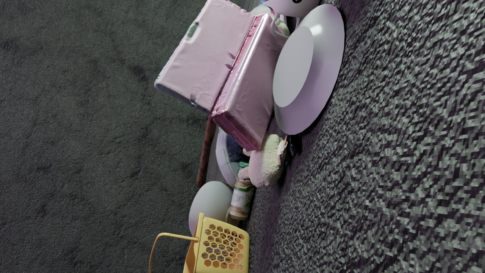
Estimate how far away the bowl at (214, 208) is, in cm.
72.3
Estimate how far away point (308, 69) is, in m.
0.448
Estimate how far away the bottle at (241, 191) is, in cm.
68.2
